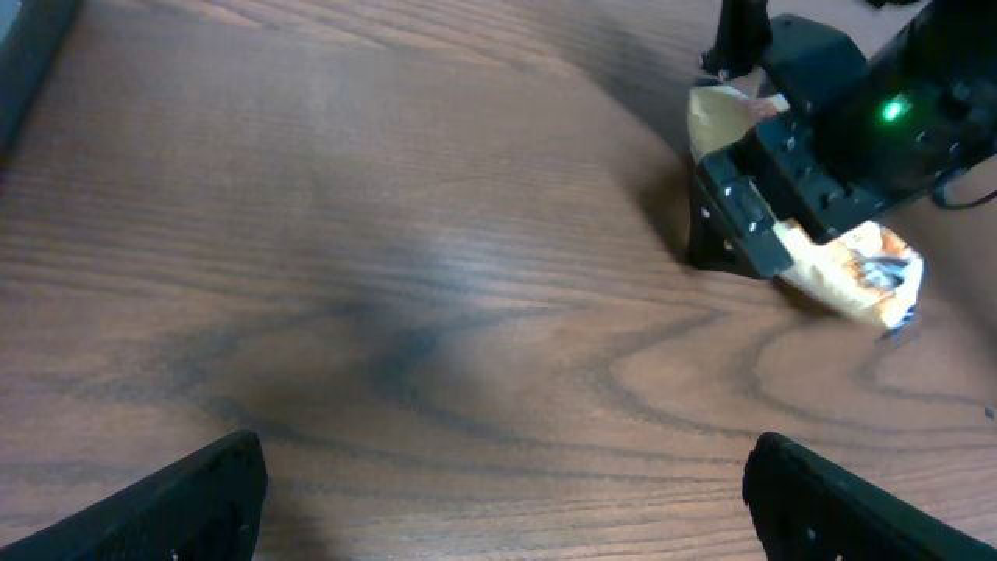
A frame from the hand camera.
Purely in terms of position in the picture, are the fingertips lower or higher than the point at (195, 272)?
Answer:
Lower
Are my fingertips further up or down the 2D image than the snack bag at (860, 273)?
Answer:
Down
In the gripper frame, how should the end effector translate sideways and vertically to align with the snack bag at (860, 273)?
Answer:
Right: 21.1 centimeters, down: 5.3 centimeters
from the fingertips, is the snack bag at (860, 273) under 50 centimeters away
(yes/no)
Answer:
Yes
